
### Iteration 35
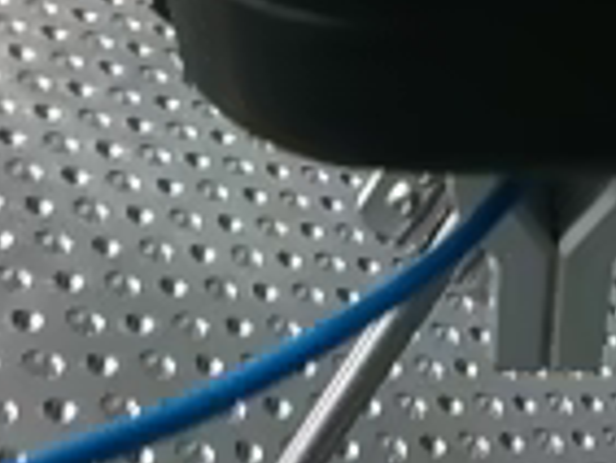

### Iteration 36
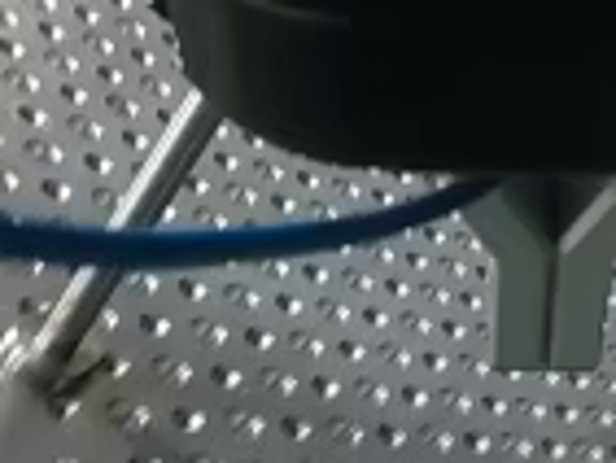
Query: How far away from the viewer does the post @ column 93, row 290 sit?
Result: 26.8 centimetres.
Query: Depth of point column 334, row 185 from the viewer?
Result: It's about 39.6 centimetres away.
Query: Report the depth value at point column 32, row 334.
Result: 28.5 centimetres, roughly.
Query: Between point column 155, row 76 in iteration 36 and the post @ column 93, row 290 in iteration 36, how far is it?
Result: About 13.7 centimetres.
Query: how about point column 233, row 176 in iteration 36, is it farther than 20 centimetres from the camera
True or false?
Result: True
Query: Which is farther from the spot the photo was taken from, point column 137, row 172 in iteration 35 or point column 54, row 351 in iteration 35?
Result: It would be point column 137, row 172 in iteration 35.
